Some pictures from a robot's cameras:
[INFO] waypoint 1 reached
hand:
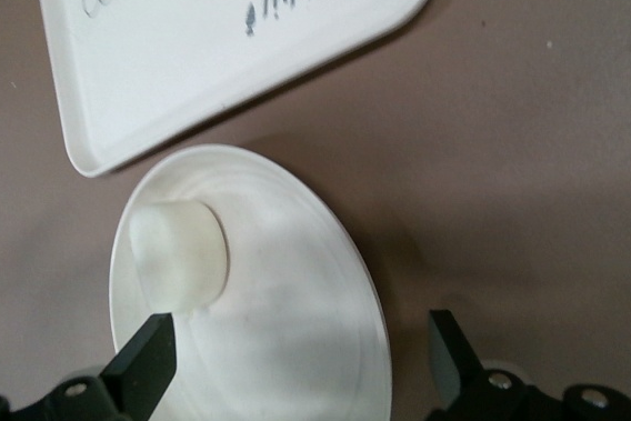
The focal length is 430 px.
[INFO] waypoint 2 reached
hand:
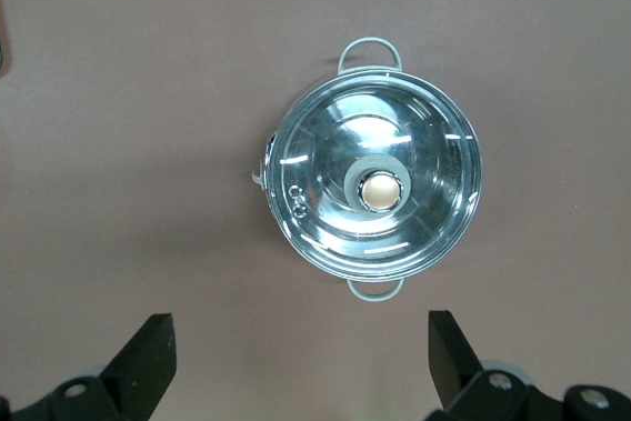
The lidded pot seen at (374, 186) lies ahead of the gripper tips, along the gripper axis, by 27 cm.
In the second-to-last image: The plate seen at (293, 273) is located 6 cm from the end effector's fingertips.
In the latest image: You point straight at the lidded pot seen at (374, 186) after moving 6 cm right and 1 cm up.
